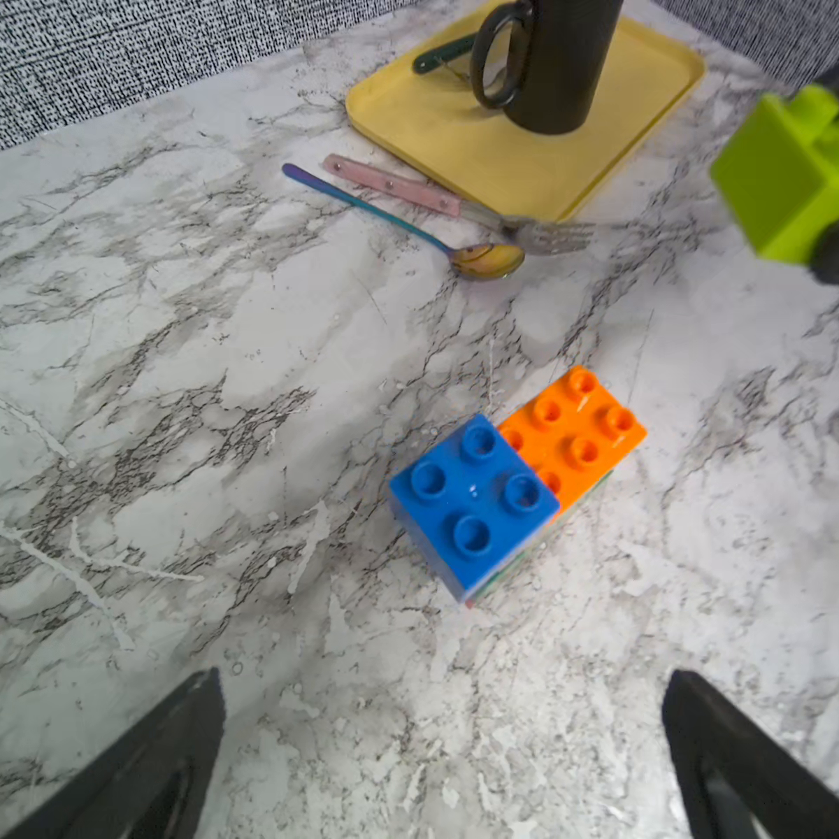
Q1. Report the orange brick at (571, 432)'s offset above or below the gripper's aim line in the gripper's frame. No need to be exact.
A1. The gripper's vertical error to the orange brick at (571, 432), expressed in its own frame, is 1 inch up.

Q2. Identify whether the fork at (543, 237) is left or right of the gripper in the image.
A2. Right.

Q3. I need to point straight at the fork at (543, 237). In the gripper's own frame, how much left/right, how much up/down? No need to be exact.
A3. The alignment correction needed for the fork at (543, 237) in the gripper's own frame is 3 inches to the right and 2 inches up.

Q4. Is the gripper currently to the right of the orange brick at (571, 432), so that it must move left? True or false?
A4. False.

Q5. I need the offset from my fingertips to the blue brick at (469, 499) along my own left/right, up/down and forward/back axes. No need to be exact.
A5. 0 inches to the right, 1 inch up, 1 inch forward.

